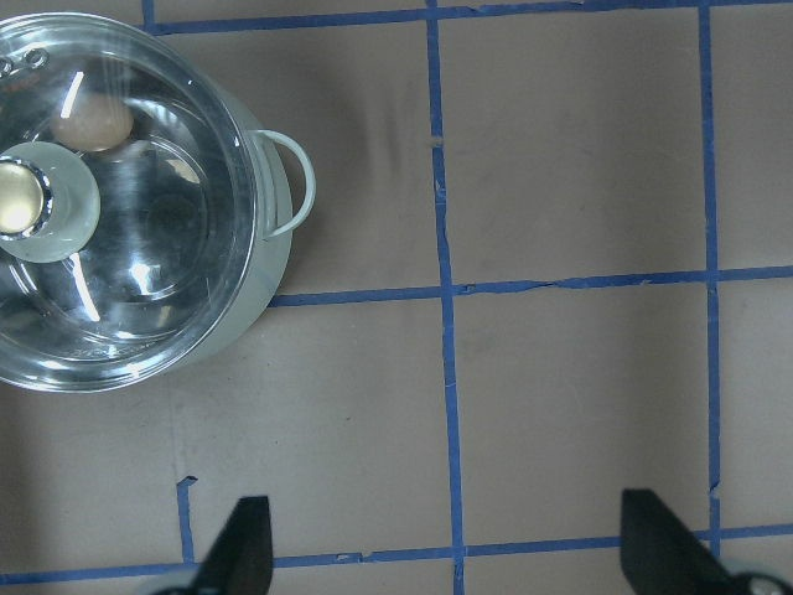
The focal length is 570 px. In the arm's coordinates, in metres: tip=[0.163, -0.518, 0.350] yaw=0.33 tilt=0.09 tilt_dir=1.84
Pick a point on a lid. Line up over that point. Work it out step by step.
Lid: at (128, 182)
Spot straight below the gripper: (412, 360)
Error right in the picture: about -0.224 m
Error up in the picture: about 0.150 m
Picture right, in the arm's axes = (cos(yaw), sin(yaw)) = (cos(0.33), sin(0.33)) = (0.946, 0.324)
Picture up, in the arm's axes = (-sin(yaw), cos(yaw)) = (-0.324, 0.946)
Move = error right * picture right + error up * picture up = -0.224 * (0.946, 0.324) + 0.150 * (-0.324, 0.946) = (-0.261, 0.069) m
Goal = tip + move = (0.163, -0.518) + (-0.261, 0.069) = (-0.098, -0.449) m
Distance to move = sqrt((-0.261)^2 + 0.069^2) = 0.270 m
Already lined up (within 0.02 m)? 0.270 >= 0.02, so no
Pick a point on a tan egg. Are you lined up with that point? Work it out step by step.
Tan egg: at (97, 124)
Spot straight below the gripper: (412, 360)
Error right in the picture: about -0.232 m
Error up in the picture: about 0.187 m
Picture right, in the arm's axes = (cos(yaw), sin(yaw)) = (cos(0.33), sin(0.33)) = (0.946, 0.324)
Picture up, in the arm's axes = (-sin(yaw), cos(yaw)) = (-0.324, 0.946)
Move = error right * picture right + error up * picture up = -0.232 * (0.946, 0.324) + 0.187 * (-0.324, 0.946) = (-0.280, 0.102) m
Goal = tip + move = (0.163, -0.518) + (-0.280, 0.102) = (-0.117, -0.416) m
Distance to move = sqrt((-0.280)^2 + 0.102^2) = 0.298 m
Lined up (within 0.02 m)? 0.298 >= 0.02, so no
